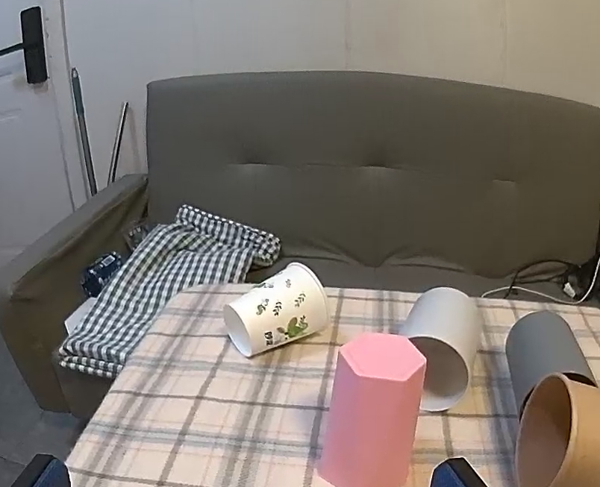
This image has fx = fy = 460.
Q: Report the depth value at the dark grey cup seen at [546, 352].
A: 12.4 in
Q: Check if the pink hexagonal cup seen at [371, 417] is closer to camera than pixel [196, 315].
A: yep
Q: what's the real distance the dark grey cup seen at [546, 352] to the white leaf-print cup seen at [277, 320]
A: 9.0 in
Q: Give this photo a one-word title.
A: Cups
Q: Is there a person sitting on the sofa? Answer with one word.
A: No
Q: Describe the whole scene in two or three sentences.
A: Several cups sit on a table covered with a plaid cloth, most of them lying on their sides and one pink one standing upside down. Behind the table is a grey-brown sofa with a checked cloth draped on its seat. Part of a white door with a black handle shows at the left.
